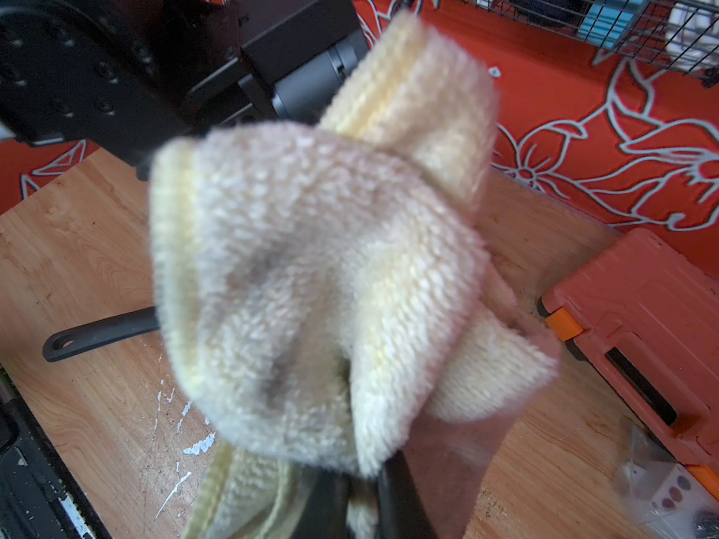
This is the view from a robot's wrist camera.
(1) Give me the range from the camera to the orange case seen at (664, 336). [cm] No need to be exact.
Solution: 36 cm
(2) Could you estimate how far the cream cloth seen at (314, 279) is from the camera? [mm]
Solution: 61 mm
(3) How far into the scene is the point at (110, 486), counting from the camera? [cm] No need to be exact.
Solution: 36 cm
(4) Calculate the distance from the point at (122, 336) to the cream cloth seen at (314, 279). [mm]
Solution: 382 mm
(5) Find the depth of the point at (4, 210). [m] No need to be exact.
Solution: 0.57 m
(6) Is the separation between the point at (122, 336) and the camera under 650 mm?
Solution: Yes
